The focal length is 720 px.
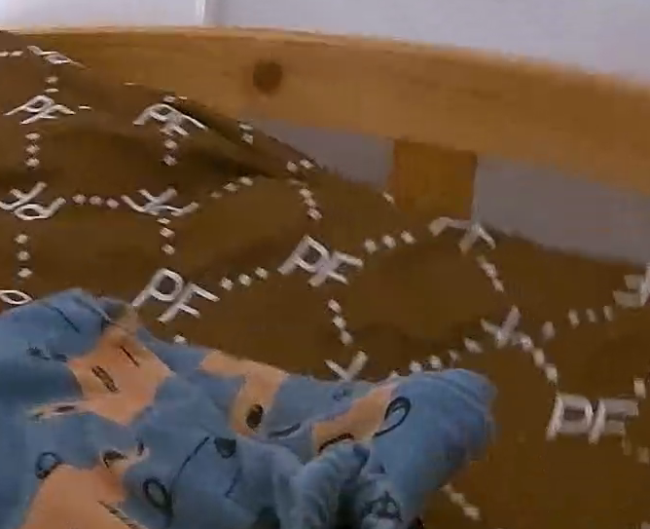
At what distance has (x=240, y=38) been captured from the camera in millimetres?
430

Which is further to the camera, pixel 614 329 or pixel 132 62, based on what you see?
pixel 132 62

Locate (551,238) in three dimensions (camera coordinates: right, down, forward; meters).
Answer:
(0.119, -0.015, 0.370)

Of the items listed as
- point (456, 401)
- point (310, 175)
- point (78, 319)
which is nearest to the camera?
point (456, 401)

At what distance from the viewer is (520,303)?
12.62 inches

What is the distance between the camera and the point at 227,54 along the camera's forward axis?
0.434 m

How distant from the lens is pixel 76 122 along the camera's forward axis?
1.262 ft

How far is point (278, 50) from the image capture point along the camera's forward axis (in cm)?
42.0

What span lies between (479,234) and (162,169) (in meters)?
0.172

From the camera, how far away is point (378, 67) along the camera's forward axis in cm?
39.5

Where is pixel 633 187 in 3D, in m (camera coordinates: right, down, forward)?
(0.155, -0.042, 0.343)

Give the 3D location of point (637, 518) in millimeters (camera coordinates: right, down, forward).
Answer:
(96, 76, 198)

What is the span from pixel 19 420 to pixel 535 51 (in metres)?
0.354

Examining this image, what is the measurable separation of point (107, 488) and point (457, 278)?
213 millimetres

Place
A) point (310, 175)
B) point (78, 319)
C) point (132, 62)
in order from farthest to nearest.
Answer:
1. point (132, 62)
2. point (310, 175)
3. point (78, 319)

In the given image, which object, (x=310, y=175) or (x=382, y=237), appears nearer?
(x=382, y=237)

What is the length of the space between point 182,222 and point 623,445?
0.236m

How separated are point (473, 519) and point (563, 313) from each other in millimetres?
144

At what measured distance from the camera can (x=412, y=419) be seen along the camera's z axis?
0.443ft

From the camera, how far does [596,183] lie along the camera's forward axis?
0.352 meters

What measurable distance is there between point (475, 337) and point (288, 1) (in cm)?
28.5

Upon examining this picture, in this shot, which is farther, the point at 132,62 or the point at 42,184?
the point at 132,62

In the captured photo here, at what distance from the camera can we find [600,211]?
0.354 metres
